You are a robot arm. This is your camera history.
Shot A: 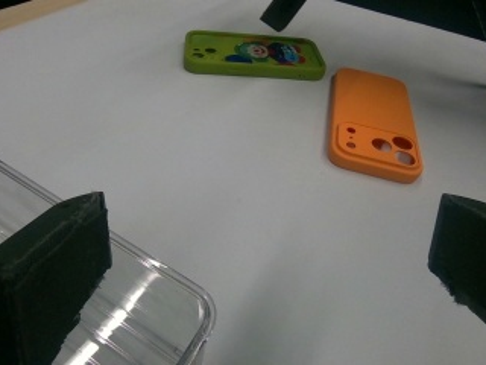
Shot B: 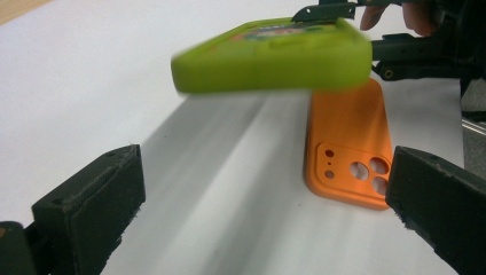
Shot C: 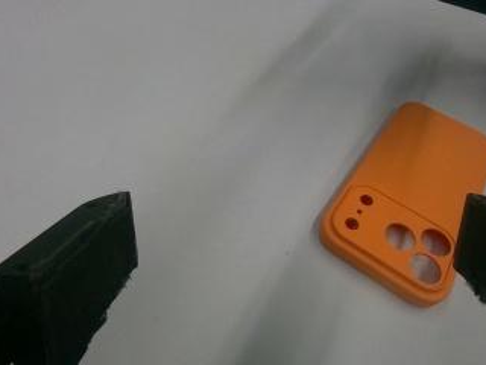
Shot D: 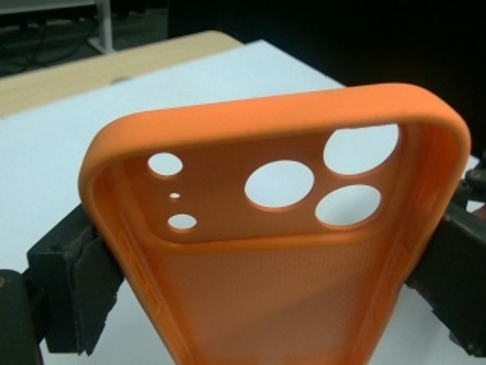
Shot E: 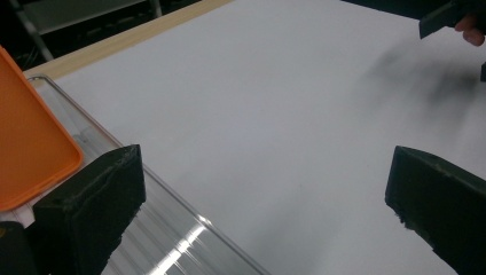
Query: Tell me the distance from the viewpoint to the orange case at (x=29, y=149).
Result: 20.2 cm
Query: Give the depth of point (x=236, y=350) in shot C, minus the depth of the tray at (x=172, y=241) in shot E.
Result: -3.8 cm
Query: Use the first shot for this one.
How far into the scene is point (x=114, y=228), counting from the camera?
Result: 20.1 cm
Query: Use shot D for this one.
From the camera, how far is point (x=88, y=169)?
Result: 6.1 cm
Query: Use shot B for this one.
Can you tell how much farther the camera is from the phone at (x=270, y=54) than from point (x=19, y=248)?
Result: 6.5 cm
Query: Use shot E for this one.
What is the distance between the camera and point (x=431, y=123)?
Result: 28.1 cm
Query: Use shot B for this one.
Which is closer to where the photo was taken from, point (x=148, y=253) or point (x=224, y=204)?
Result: point (x=148, y=253)
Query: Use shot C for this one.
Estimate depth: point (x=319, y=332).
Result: 15.5 cm
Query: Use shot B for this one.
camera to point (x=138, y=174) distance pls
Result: 8.0 cm
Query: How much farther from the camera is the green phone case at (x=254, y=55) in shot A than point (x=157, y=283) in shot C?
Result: 18.4 cm
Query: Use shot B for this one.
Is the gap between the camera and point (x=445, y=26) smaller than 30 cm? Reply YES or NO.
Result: YES
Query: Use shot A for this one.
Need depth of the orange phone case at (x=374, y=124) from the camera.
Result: 28.7 cm
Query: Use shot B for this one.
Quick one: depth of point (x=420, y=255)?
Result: 18.3 cm
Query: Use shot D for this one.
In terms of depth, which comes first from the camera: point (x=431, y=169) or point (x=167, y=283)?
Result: point (x=431, y=169)
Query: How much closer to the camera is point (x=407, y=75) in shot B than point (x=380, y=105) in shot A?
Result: 14.8 cm
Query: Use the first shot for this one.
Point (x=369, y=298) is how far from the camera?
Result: 19.1 cm
